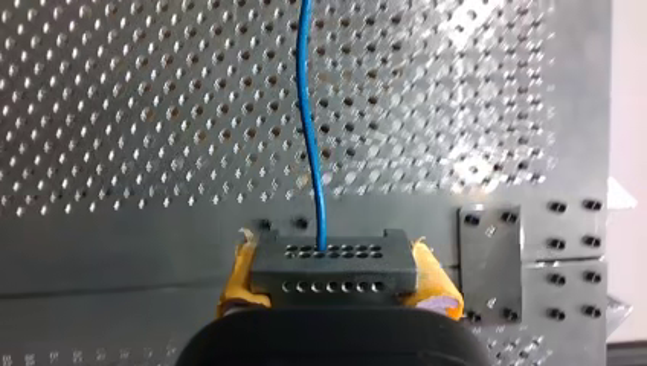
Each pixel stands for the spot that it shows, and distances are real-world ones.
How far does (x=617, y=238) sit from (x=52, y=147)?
0.481m

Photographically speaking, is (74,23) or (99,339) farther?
(99,339)

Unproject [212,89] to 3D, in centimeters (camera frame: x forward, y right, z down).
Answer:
(36.5, -8.9, -8.5)

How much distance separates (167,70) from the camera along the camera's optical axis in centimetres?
36.2

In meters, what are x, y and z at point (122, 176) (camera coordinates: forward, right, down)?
(0.372, -0.163, -0.016)

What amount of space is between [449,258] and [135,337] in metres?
0.272

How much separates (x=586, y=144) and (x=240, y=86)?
283mm

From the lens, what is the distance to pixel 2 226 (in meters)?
0.375

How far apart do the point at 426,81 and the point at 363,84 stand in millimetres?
50

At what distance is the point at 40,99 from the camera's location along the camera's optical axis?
0.364 metres

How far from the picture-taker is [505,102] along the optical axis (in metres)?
0.369

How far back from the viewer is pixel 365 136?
37.1cm

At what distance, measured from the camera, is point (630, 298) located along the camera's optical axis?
0.414 meters

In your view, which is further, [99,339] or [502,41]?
[99,339]

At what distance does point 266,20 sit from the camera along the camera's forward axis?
14.13 inches

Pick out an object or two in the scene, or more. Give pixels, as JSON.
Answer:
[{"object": "blue cable", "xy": [309, 115]}, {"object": "grey perforated connector", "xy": [336, 264]}]

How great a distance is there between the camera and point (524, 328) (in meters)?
0.391
